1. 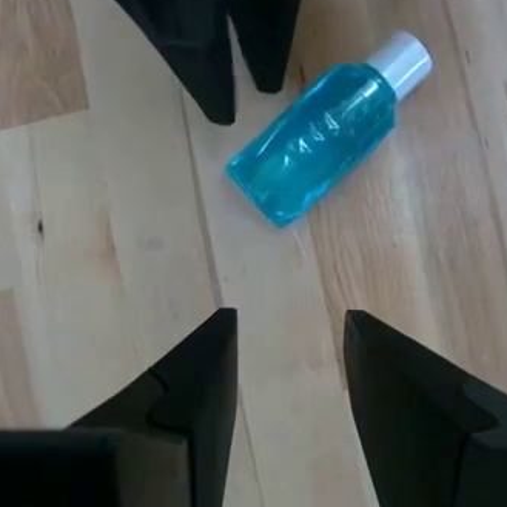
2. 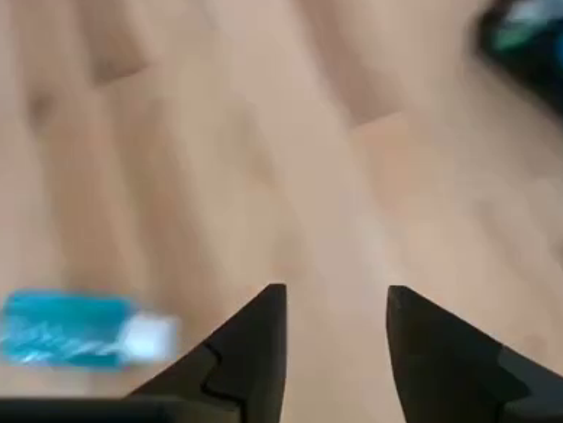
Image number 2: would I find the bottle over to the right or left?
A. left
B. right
A
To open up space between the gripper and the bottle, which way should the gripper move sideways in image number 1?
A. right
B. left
B
